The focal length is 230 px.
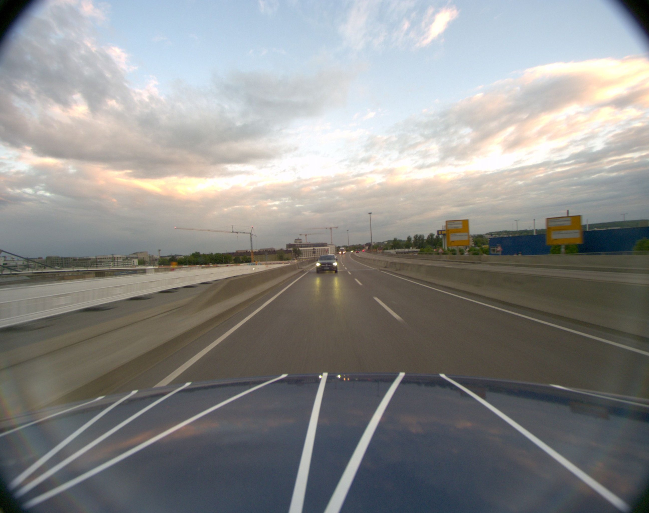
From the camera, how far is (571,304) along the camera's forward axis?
5.31 metres

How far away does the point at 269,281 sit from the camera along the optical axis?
12.2 m

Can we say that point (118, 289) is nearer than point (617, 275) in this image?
Yes

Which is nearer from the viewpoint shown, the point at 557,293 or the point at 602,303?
the point at 602,303

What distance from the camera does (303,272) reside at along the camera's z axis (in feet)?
70.7

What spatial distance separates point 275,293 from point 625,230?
217 feet

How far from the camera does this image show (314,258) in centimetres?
4229

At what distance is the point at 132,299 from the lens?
31.9ft

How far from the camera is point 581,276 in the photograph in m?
11.4

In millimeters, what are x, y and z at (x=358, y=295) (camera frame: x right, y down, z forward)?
(1329, 1485, 9371)

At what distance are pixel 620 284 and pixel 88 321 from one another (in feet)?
60.7

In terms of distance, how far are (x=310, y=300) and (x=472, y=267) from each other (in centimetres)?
1670

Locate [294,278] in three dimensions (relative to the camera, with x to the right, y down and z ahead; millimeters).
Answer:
(-2201, 1407, 16202)

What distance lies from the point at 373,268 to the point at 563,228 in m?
25.8

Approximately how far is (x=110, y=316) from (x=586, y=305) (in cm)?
1296

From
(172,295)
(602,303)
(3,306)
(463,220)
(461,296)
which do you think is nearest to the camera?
(602,303)

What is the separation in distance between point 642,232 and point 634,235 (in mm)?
1231

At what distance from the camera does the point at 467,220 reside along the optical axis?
3029 cm

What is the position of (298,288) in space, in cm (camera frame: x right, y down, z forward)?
(-141, 149, 1166)

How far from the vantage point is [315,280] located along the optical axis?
14720 millimetres

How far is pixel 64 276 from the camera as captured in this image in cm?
1411

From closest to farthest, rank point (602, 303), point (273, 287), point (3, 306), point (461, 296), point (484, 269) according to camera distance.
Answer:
point (602, 303) → point (3, 306) → point (461, 296) → point (273, 287) → point (484, 269)

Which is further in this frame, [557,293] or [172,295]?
[172,295]
